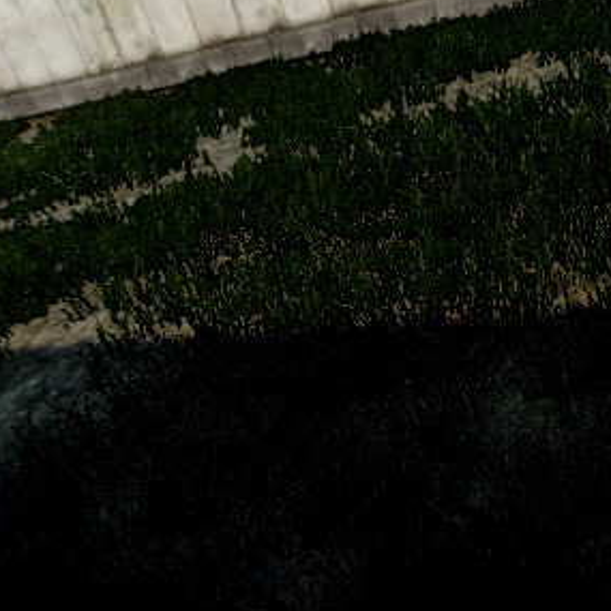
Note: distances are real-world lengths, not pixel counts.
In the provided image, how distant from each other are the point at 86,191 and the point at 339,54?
668 centimetres

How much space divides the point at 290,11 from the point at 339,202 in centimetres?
1028

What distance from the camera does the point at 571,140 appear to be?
6017 mm

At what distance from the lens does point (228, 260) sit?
6.68 meters

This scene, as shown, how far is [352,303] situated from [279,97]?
23.3ft

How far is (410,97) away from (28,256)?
5.38 m

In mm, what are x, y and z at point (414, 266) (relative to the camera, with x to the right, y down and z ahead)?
(838, -288, 5270)

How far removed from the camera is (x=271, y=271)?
5987mm

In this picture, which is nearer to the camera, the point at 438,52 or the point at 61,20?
the point at 438,52

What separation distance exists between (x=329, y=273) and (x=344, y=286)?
0.18 meters

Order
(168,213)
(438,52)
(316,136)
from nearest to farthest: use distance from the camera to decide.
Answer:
1. (168,213)
2. (316,136)
3. (438,52)

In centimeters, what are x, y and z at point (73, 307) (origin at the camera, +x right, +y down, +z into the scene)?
(-211, -4, 700)

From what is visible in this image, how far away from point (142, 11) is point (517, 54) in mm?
10601

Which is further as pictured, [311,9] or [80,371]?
[311,9]

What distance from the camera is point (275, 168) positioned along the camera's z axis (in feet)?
27.5

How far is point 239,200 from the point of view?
26.6 feet

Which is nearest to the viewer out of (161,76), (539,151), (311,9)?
(539,151)

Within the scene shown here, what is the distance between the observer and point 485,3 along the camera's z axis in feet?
43.6

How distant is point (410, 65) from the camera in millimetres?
10751

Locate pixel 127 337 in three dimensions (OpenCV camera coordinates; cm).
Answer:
(-149, 23, 645)

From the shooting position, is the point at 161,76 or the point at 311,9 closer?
the point at 311,9

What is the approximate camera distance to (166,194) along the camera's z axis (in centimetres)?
874

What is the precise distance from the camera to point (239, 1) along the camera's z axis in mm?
15643
